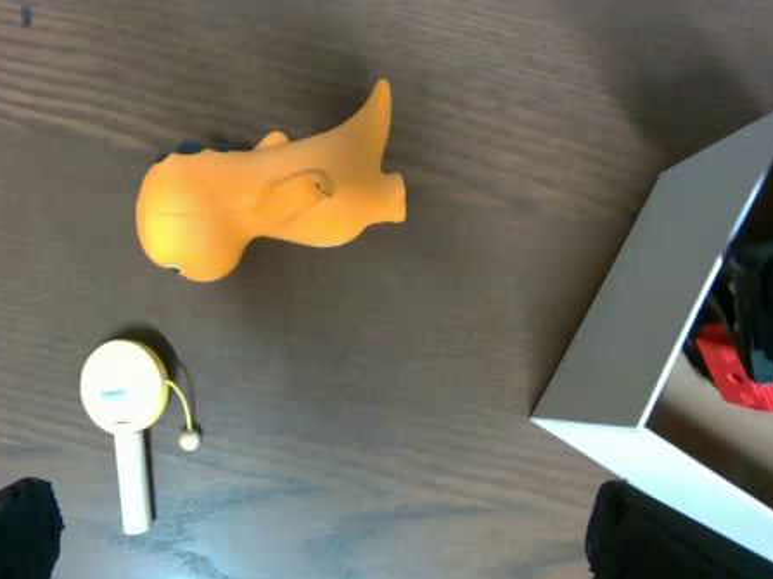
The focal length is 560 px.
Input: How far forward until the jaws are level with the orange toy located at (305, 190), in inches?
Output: 7 inches
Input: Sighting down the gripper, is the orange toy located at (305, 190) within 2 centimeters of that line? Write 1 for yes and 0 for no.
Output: 1
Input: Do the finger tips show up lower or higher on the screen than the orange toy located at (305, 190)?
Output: lower
